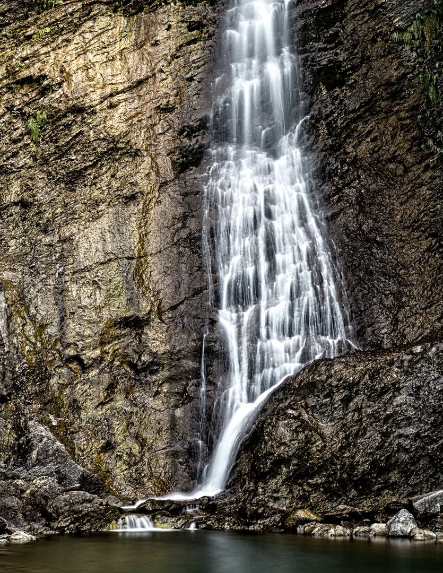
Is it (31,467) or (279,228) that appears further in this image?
(279,228)

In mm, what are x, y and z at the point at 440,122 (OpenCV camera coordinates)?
(6635, -4985, 16797)

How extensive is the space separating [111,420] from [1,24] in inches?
564

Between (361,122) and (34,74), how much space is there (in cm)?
1099

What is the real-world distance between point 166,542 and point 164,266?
8700 mm

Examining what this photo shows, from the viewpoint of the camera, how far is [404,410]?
1163 centimetres

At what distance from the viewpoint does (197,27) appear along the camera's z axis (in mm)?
20297

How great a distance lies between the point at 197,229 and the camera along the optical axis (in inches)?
680

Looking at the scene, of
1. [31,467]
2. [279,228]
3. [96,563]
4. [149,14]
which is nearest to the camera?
[96,563]

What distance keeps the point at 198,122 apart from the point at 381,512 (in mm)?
13553

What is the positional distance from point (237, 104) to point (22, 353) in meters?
11.1

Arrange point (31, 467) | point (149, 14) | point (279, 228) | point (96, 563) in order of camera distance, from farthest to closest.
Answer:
1. point (149, 14)
2. point (279, 228)
3. point (31, 467)
4. point (96, 563)

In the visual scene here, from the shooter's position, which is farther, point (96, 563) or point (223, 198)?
point (223, 198)

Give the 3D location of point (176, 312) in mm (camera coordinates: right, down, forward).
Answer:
(-1301, 751, 16156)

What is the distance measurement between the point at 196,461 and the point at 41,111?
485 inches

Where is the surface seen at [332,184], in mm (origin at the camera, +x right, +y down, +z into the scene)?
(3527, -3216, 17516)

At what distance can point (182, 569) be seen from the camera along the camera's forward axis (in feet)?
25.5

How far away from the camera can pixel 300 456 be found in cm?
1162

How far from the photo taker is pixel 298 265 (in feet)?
53.2

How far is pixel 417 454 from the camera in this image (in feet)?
37.1

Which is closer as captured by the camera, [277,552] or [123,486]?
[277,552]

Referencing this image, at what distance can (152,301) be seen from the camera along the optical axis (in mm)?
16250

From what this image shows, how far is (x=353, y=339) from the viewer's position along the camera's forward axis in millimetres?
14945
